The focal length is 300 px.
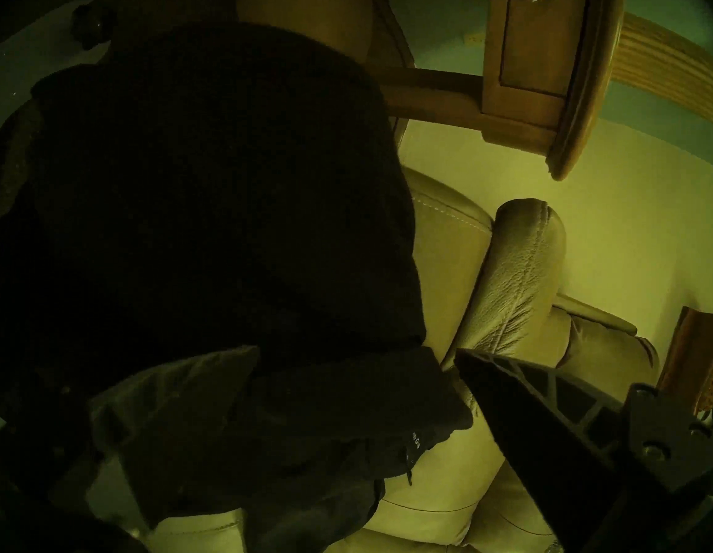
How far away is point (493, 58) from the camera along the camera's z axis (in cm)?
29.3

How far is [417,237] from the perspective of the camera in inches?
6.84

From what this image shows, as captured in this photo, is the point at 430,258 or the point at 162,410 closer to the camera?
the point at 162,410

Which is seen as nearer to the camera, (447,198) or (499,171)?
(447,198)

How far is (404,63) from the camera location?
114.8 cm

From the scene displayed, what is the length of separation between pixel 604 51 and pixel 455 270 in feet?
0.840

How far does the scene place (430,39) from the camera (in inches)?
40.20

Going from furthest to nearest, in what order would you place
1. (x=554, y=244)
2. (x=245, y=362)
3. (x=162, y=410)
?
(x=554, y=244), (x=245, y=362), (x=162, y=410)

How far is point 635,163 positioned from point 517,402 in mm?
1410

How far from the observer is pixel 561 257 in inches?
8.41

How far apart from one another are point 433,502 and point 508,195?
3.511ft

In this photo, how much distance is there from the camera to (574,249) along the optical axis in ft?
3.396

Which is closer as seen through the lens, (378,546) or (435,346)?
(435,346)

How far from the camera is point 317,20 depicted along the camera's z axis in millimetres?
535

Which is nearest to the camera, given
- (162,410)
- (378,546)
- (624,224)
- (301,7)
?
(162,410)

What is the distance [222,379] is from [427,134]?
1.430 metres

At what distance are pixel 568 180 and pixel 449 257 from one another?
1192 millimetres

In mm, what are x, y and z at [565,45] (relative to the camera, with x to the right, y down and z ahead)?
(207, -229, 239)

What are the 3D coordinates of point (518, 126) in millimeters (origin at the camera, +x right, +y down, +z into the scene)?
(207, -190, 353)

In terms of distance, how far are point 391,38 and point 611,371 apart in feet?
4.074

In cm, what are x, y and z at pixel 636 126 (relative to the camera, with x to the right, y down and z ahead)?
(107.6, -57.4, 91.2)

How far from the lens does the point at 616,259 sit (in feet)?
3.202

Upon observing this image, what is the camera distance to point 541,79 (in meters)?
0.282
